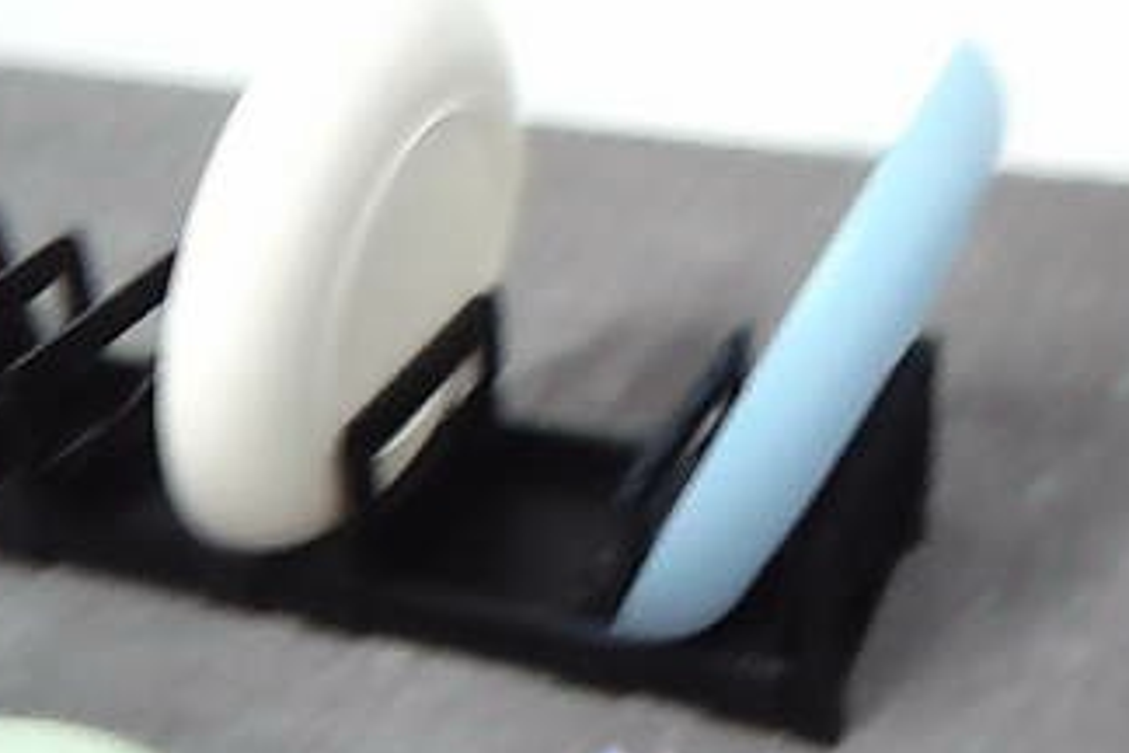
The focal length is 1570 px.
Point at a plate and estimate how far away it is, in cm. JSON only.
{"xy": [350, 217], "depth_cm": 43.7}
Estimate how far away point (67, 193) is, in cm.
84.1
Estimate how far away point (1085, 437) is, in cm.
59.7
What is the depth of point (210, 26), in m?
0.93
